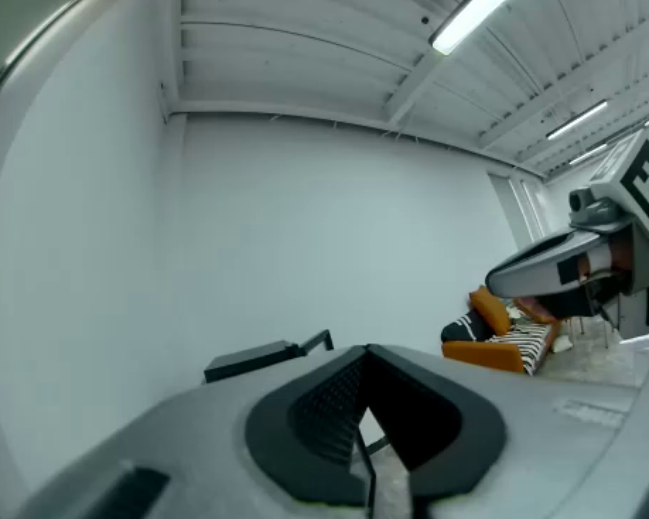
[INFO] distance between the surface at [472, 207] and the surface at [393, 135]: 4.4 feet.
[INFO] distance between the surface at [212, 215] and the surface at [542, 211]: 20.7 feet.
[INFO] distance between the surface at [314, 133] and the surface at [465, 316]: 7.0 feet.
[INFO] measured depth of the surface at [393, 135]: 6.7 feet.
[INFO] more remote of the surface at [314, 133] and the surface at [542, 211]: The surface at [542, 211].
[INFO] the surface at [472, 207] depth from viewpoint: 7.3 feet.
[INFO] closer: the surface at [212, 215] or the surface at [448, 170]: The surface at [212, 215].
